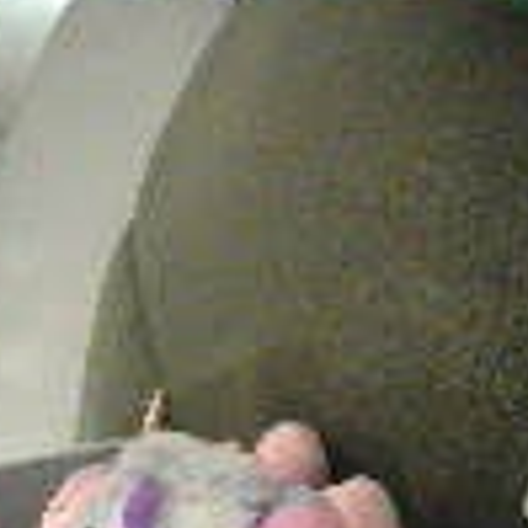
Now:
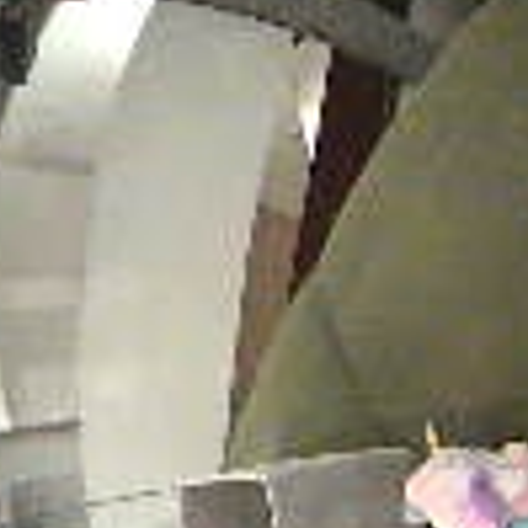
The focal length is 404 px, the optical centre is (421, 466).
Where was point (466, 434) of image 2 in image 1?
[244, 403]
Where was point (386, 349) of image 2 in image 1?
[175, 291]
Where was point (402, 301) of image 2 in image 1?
[194, 219]
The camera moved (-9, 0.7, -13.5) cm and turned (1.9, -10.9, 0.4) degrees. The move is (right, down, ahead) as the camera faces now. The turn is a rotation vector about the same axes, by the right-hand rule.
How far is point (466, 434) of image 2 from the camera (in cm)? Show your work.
Same point in image 1: (244, 403)
Lens distortion: too large to triangulate
Depth ~ 35.1 cm
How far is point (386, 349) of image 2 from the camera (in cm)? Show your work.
Same point in image 1: (175, 291)
Lens distortion: too large to triangulate
Depth ~ 41.9 cm
